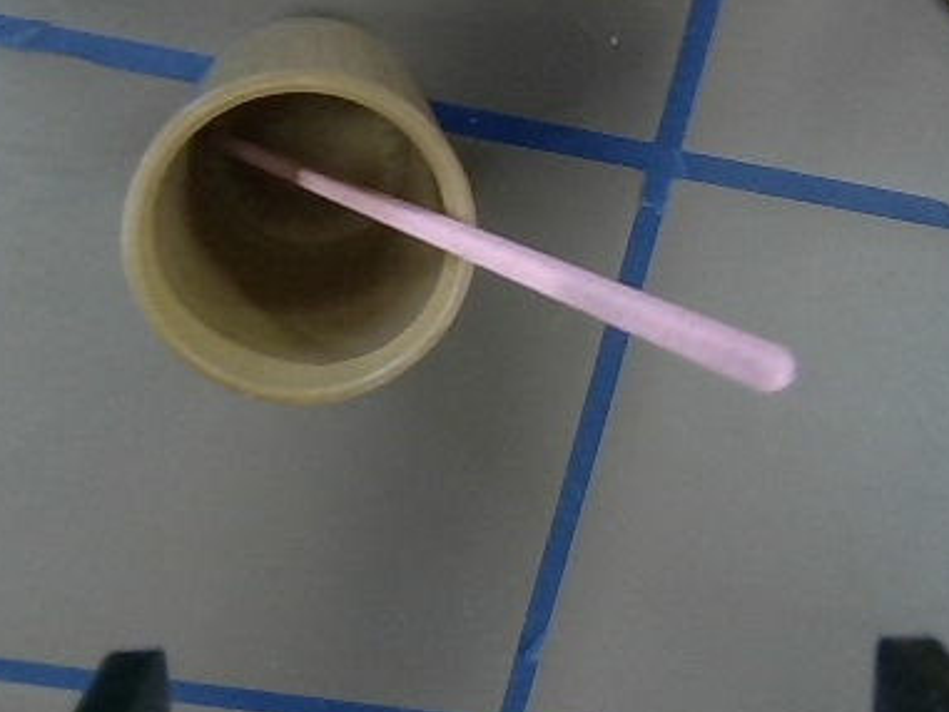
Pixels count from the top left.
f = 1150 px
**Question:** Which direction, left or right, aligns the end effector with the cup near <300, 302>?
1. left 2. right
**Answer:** 1. left

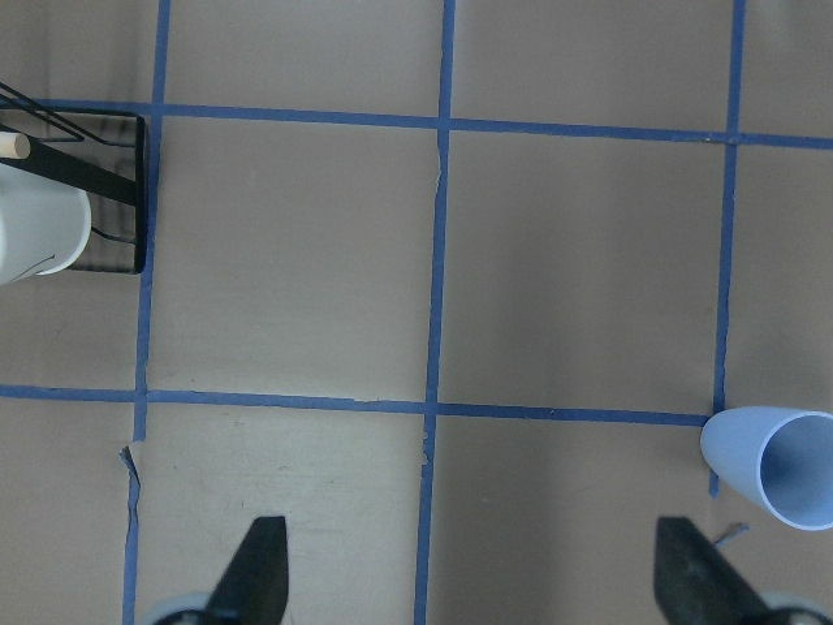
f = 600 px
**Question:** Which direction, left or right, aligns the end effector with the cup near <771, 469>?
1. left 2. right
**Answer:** 2. right

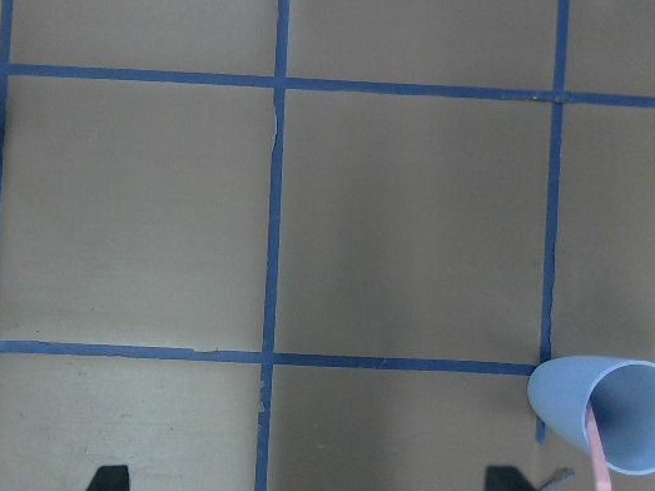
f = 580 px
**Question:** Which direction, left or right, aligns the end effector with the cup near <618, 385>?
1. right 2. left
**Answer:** 1. right

